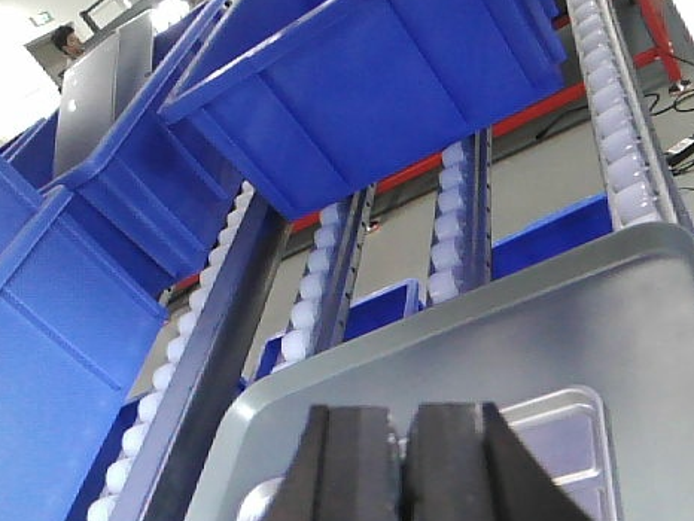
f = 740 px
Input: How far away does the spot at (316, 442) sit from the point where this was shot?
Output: 10.0 cm
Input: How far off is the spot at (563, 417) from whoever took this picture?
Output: 37.2 cm
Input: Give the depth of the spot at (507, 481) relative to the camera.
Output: 8.6 cm
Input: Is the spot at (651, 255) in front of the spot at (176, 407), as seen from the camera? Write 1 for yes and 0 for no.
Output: 1
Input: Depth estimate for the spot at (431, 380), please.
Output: 45.8 cm
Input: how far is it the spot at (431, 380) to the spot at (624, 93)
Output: 31.0 cm
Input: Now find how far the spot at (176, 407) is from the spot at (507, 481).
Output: 54.9 cm
